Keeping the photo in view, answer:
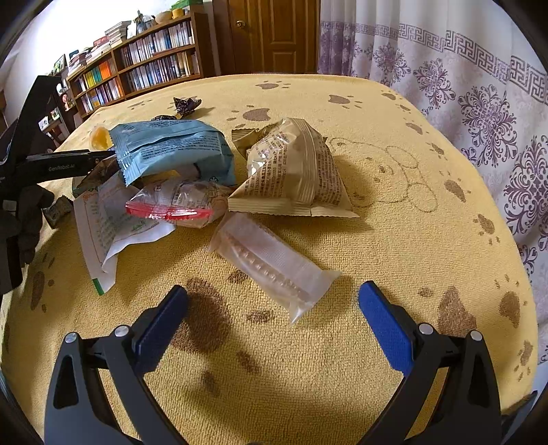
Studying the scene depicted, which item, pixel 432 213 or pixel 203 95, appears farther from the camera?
pixel 203 95

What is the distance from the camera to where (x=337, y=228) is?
5.36 inches

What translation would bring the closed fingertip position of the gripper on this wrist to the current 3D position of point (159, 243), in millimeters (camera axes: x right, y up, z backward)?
(-82, 24, -5)

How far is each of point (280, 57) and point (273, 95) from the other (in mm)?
1419

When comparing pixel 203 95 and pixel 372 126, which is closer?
pixel 372 126

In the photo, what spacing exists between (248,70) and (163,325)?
178.9 centimetres

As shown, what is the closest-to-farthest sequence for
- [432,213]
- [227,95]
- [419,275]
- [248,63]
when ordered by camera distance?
[419,275], [432,213], [227,95], [248,63]

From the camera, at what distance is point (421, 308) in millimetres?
97

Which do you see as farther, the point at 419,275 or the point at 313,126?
the point at 313,126

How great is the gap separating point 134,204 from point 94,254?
0.055 m

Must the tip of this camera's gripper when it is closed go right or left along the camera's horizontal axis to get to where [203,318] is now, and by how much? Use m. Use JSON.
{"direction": "left", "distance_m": 0.039}

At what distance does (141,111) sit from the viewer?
0.310 metres

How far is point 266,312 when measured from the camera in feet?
0.347

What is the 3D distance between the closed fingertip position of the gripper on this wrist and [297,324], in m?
0.034

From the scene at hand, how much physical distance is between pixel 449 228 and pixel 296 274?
0.141 metres

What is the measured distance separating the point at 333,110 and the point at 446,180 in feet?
0.565

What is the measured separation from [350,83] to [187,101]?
318mm

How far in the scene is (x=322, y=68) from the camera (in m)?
1.064

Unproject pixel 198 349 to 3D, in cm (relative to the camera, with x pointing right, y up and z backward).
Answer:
(-3.9, -6.6, -9.3)

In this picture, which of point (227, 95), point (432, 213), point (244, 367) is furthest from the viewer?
point (227, 95)

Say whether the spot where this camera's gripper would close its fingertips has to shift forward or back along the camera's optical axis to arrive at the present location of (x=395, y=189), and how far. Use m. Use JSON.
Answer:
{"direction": "forward", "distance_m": 0.028}

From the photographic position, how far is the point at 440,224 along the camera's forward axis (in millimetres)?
133

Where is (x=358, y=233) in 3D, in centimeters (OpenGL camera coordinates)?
(5.7, -0.5, -13.3)

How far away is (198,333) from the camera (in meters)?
0.098

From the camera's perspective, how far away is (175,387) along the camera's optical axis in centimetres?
7.8

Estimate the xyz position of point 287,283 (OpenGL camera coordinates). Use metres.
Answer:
(0.007, -0.028, -0.099)

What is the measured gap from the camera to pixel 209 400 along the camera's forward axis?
0.076 meters
